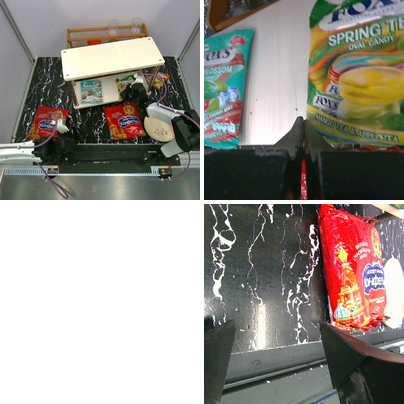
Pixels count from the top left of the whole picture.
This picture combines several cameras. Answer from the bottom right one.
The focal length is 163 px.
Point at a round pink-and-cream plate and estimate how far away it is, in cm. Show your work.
Location: (394, 291)
Opposite edges: (394, 328), (395, 258)
Span in pixels = √((395 - 394)² + (328 - 258)²) = 70 px
Real span ≈ 20.9 cm
Distance from the camera = focal length × real span / span in pixels = 163 × 20.9 / 70 = 48.7 cm
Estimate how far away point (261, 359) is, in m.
0.230
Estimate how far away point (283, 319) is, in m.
0.236
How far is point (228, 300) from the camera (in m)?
0.186
